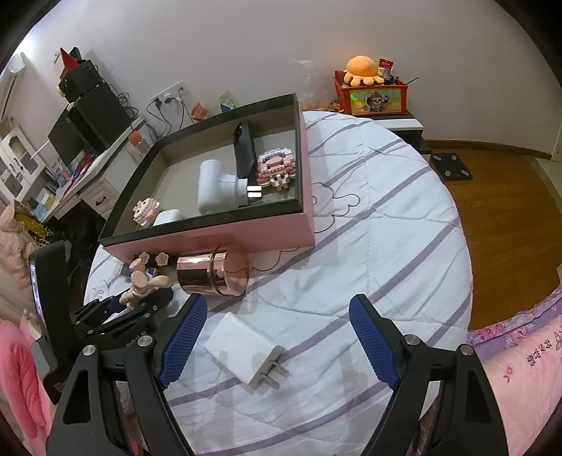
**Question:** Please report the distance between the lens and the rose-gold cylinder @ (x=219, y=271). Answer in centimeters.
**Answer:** 16.3 centimeters, roughly.

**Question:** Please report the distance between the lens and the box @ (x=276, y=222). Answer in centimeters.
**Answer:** 16.9 centimeters, roughly.

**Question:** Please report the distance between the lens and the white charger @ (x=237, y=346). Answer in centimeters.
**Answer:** 14.3 centimeters, roughly.

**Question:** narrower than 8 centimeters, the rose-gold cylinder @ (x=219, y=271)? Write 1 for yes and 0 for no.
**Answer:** 1

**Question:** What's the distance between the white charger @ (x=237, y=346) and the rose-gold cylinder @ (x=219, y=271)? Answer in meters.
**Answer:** Roughly 0.059 meters.

